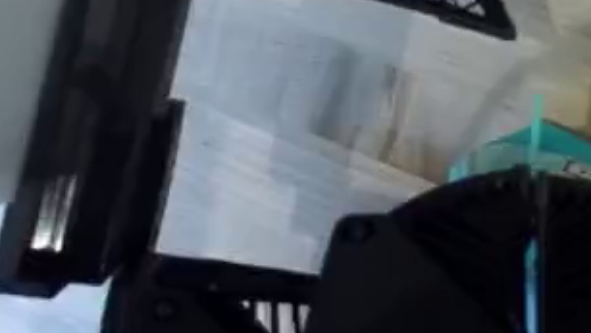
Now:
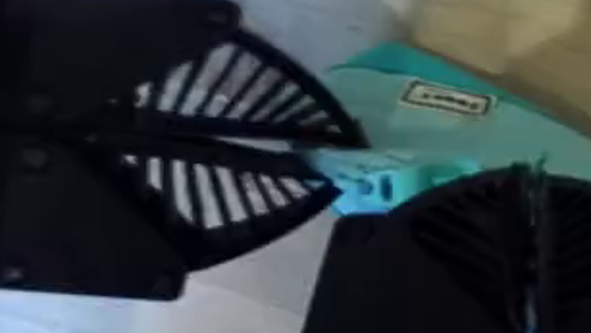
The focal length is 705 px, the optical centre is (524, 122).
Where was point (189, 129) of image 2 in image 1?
moved
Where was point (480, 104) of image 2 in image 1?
out of view
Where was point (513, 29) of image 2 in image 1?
out of view
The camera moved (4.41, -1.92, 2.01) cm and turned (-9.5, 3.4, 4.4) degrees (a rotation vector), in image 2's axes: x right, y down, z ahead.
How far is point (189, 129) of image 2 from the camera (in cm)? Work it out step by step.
In image 1: it moved, so can't triangulate
Depth ≈ 20.5 cm
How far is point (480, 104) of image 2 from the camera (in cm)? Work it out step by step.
In image 1: out of view, so can't triangulate
Depth ≈ 27.1 cm
